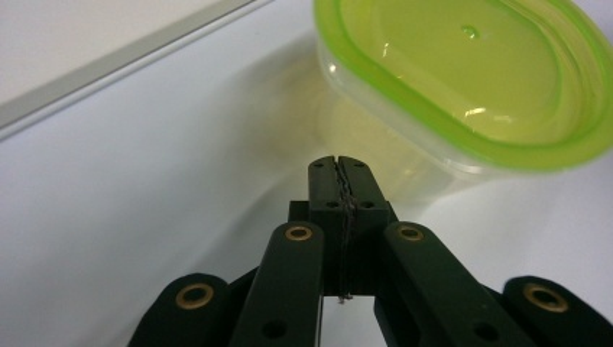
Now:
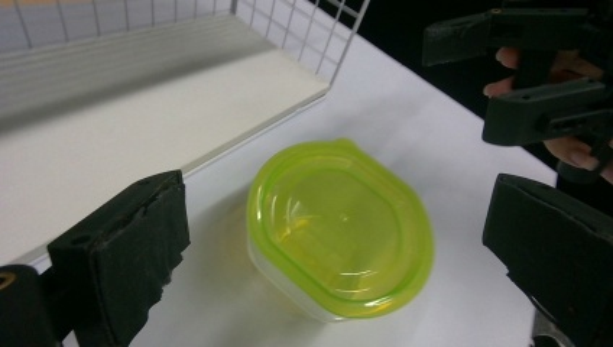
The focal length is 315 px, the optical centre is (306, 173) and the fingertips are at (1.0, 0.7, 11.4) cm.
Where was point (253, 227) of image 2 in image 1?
[331, 40]
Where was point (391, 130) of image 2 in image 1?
out of view
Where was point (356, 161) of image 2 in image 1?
out of view
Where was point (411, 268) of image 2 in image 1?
[582, 117]
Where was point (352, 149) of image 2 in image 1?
out of view
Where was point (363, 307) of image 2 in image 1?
[519, 156]
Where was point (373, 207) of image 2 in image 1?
[511, 26]
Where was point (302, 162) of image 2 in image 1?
out of view
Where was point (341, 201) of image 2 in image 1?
[463, 15]
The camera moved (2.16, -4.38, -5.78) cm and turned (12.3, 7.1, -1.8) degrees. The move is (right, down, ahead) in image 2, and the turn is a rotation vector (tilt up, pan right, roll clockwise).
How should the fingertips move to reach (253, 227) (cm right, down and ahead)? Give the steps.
Match in image 1: (331, 40)
Lens distortion: small
With the camera's turn undone = (331, 40) rotated by (-12.3, -7.1, 1.8) degrees = (294, 115)
Disparity in y = 115 - 227 = -112 px
Pixels from centre = 115 - 173 = -58 px
Depth = (focal length * move down - pixels from centre * move ahead) / disparity = (315 * (-4.38) - (-58) * (-5.78)) / (-112) = (-1379.7 - 335.24) / (-112) = -1714.94 / (-112) = 15.3 cm
Right of the camera = (x - centre x) * depth / focal length = (253 - 306) * 15.3 / 315 = -2.6 cm
Down from the camera = (y - centre y) * depth / focal length = (227 - 173) * 15.3 / 315 = 2.6 cm
From the fingertips = (right, down, depth) - fingertips = (-2.6, 2.6, 15.3) - (1.0, 0.7, 11.4) = (-3.6, 1.9, 3.9) cm
Between the fingers? no
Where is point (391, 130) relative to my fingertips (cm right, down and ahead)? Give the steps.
Match in image 1: out of view, so can't triangulate
Estimated depth ~ 34.4 cm
Right of the camera = (x - centre x) * depth / focal length = (391 - 306) * 34.4 / 315 = 9.3 cm
Down from the camera = (y - centre y) * depth / focal length = (130 - 173) * 34.4 / 315 = -4.7 cm
From the fingertips = (right, down, depth) - fingertips = (9.3, -4.7, 34.4) - (1.0, 0.7, 11.4) = (8.3, -5.4, 23.0) cm
Between the fingers? no
